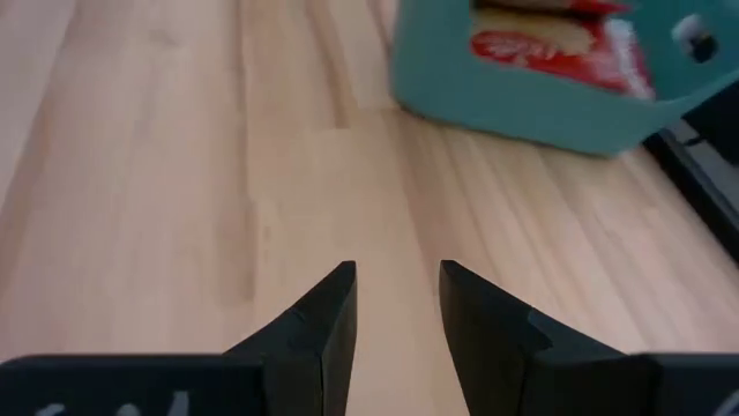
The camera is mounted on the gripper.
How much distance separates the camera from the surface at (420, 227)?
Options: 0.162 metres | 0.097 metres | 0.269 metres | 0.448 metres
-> 0.269 metres
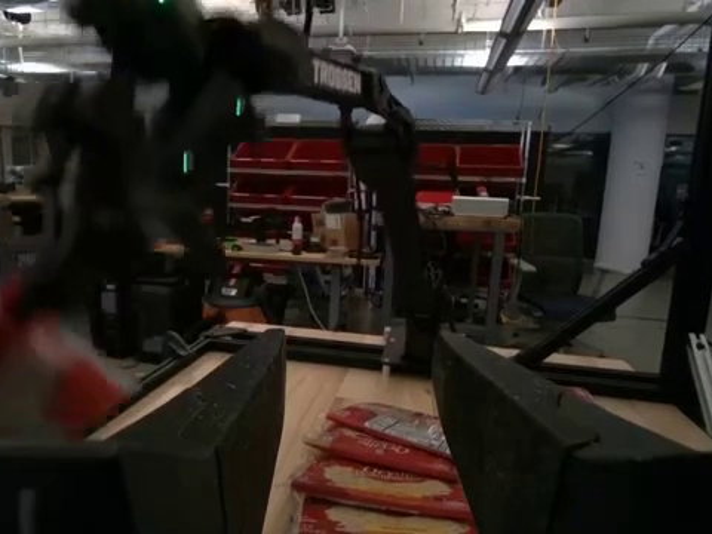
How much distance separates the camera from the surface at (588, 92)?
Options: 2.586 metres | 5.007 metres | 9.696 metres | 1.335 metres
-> 5.007 metres
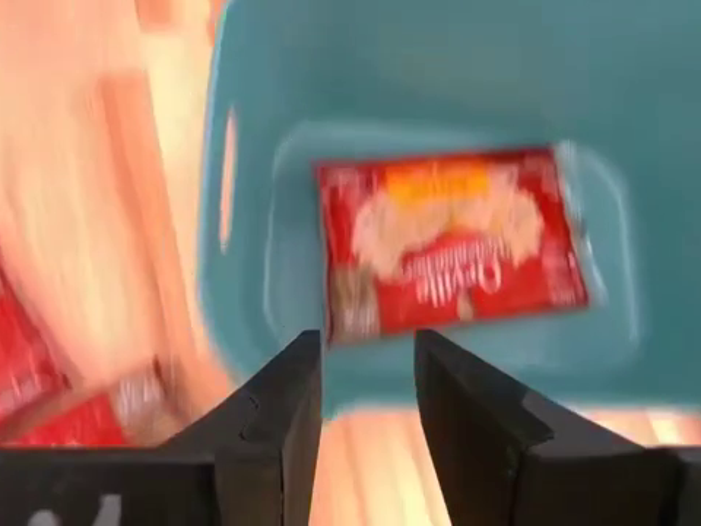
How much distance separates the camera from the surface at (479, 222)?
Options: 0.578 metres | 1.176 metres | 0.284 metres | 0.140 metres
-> 0.284 metres
